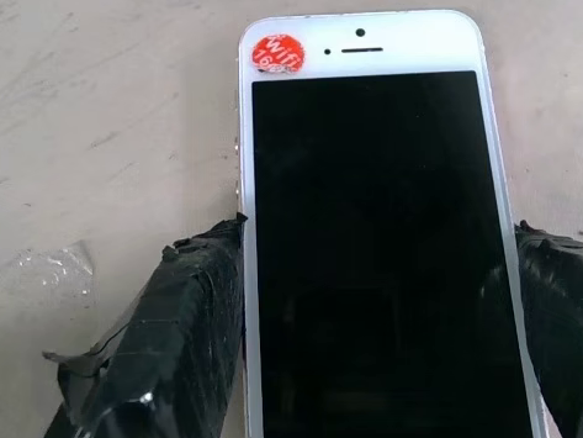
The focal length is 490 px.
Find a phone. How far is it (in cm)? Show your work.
Position in the image: (381, 272)
Edges: (244, 267), (517, 257)
Size in the image = √((517 − 244)² + (267 − 257)²) = 273 px
Real size ≈ 5.5 cm
Depth = focal length × real size / size in the image = 490 × 5.5 / 273 = 9.9 cm
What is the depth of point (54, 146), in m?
0.115
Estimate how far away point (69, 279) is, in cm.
10.5
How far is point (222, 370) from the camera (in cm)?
7.9
